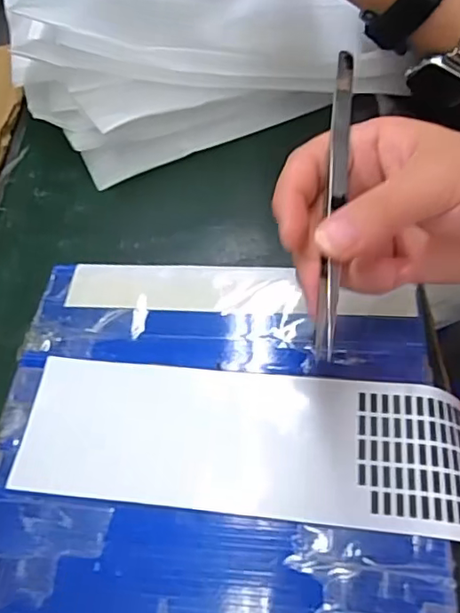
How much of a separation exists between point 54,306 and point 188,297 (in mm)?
76

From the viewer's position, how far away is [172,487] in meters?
0.255

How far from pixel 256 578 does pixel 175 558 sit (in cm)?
3.5

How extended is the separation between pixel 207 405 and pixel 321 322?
0.079 meters

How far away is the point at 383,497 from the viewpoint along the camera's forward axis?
0.246 meters

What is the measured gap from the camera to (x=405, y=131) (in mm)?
231

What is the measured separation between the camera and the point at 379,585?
231 mm

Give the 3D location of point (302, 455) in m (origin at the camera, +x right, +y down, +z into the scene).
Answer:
(0.032, 0.066, 0.257)

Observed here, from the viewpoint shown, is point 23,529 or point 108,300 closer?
point 23,529

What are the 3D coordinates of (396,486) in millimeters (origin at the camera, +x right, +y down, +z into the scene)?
(72, 77, 247)

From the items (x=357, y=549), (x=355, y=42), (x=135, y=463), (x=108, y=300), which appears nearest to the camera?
(x=357, y=549)

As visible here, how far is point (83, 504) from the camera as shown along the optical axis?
0.842 feet

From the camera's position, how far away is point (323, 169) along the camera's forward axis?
0.760ft

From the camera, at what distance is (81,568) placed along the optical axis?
0.803ft

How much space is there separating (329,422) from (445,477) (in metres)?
0.054

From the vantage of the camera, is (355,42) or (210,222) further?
(355,42)

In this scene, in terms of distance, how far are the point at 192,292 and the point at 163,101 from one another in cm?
13.9

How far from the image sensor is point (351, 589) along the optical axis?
231mm

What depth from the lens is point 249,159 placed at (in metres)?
0.387

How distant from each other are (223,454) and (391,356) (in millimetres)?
96

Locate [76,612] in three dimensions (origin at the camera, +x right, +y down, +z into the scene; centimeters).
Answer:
(-6.2, 12.3, 23.7)

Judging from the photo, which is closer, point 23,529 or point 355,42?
point 23,529

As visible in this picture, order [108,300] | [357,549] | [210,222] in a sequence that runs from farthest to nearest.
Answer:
[210,222], [108,300], [357,549]
